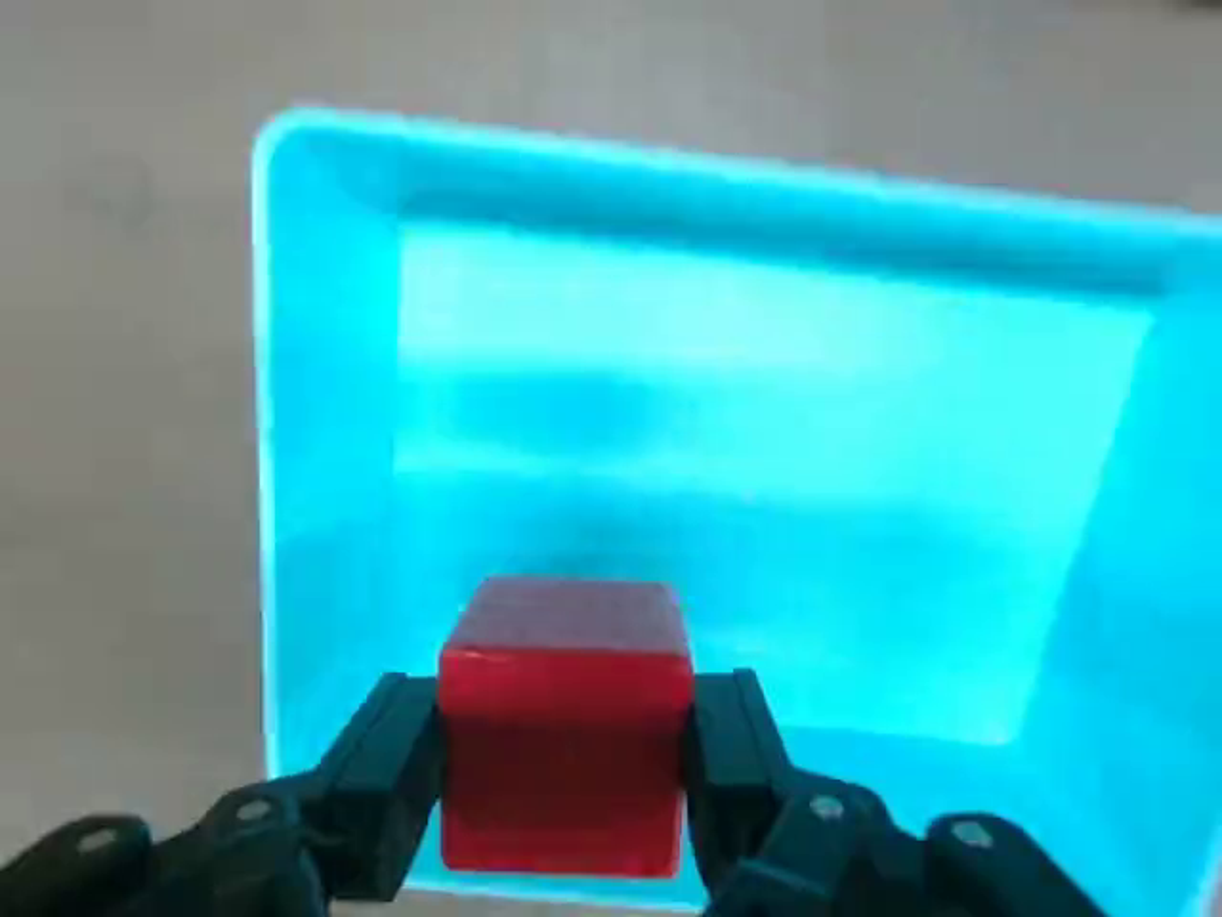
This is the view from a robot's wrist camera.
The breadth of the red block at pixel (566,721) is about 0.041 metres.
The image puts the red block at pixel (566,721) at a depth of 0.125 metres.
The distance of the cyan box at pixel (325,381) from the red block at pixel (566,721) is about 0.157 metres.
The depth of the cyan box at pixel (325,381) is 0.237 metres.
